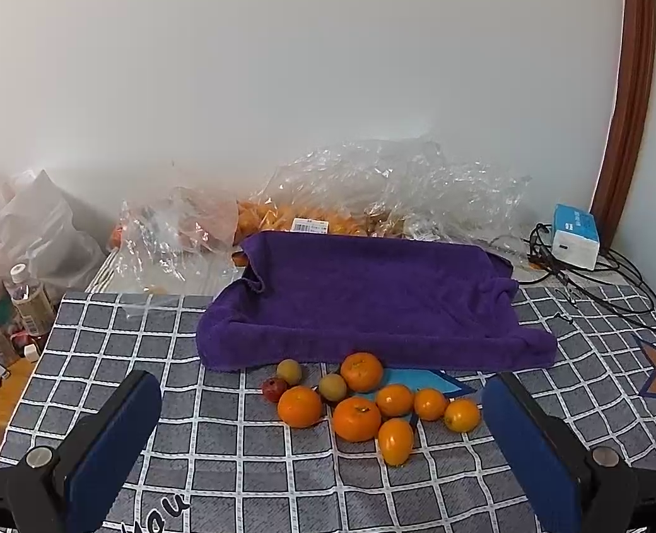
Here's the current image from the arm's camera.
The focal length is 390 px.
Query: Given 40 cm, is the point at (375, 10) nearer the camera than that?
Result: no
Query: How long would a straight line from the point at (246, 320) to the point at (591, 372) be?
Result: 41.2 cm
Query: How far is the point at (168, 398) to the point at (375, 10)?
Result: 61.3 cm
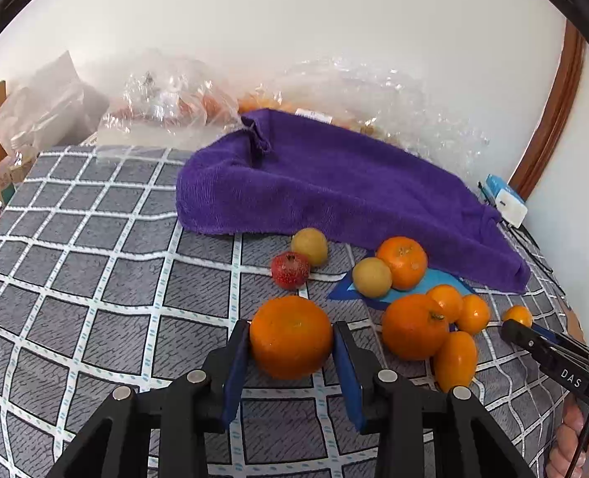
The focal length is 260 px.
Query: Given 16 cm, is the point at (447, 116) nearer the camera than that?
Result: no
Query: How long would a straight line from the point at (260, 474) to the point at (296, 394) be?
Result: 4.4 cm
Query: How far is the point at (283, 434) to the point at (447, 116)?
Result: 53.9 cm
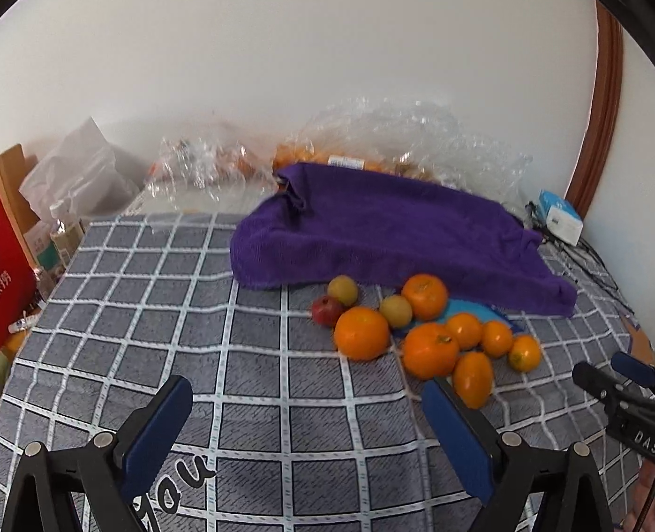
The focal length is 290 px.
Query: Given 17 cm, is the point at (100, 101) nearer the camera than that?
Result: no
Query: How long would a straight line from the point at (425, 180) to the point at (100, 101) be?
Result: 67.1 cm
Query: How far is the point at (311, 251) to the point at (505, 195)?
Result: 46.3 cm
